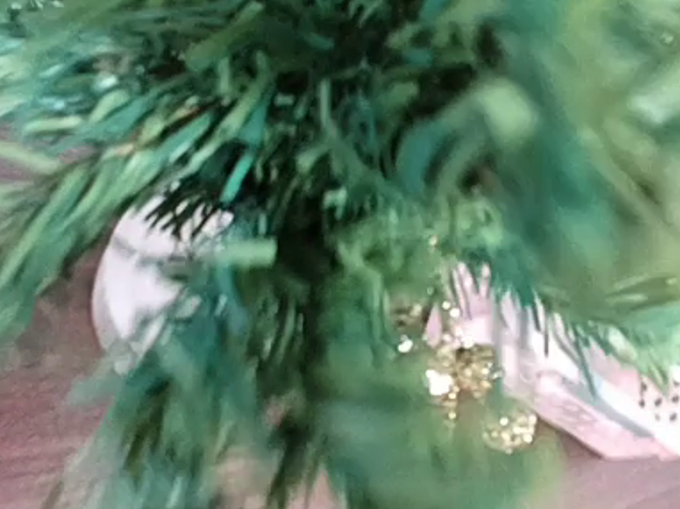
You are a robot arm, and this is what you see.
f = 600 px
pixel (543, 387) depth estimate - 33.4 cm.
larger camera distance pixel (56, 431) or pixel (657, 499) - Pixel (657, 499).
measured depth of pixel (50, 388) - 25.2 cm.
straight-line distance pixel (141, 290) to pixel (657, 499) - 42.8 cm.
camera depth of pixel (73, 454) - 24.8 cm.
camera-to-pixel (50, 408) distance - 25.0 cm.
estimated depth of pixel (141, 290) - 23.9 cm.
